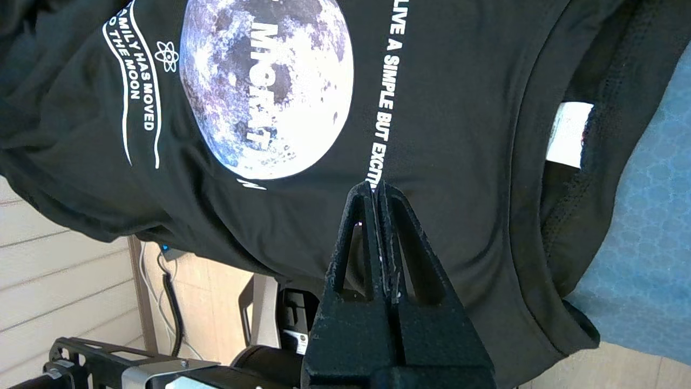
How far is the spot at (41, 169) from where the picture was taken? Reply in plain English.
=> It's 39.1 centimeters away.
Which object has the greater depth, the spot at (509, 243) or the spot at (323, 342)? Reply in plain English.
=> The spot at (509, 243) lies farther out.
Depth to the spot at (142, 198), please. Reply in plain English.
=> The camera is 32.5 centimeters from the spot at (142, 198).
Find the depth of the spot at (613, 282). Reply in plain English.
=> 17.5 centimeters from the camera.
